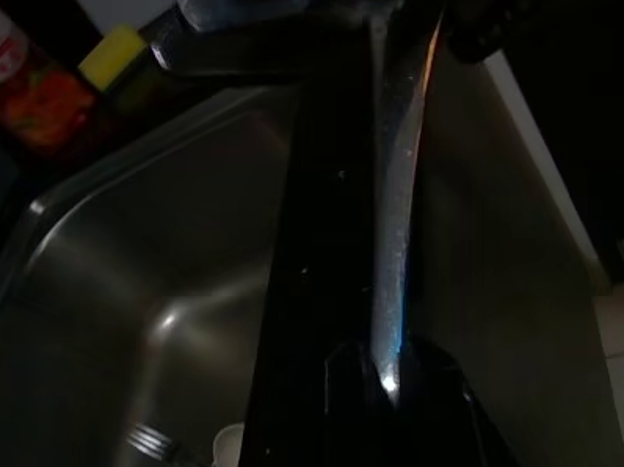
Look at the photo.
1. Which one is farther, camera-wise: the spot at (373, 383) or the fork at pixel (146, 441)?
The fork at pixel (146, 441)
2. Is the distance from the camera to the spot at (104, 383) smaller than the distance from the camera to the spot at (538, 195)? Reply YES or NO.
YES
3. Is the separation between the spot at (130, 60) and the camera under 100 cm? Reply YES or NO.
YES
4. Looking at this photo, is the spot at (257, 107) or the spot at (601, 271) farther from where the picture was taken?
The spot at (601, 271)
5. what depth is the spot at (560, 157) at
90.9 cm
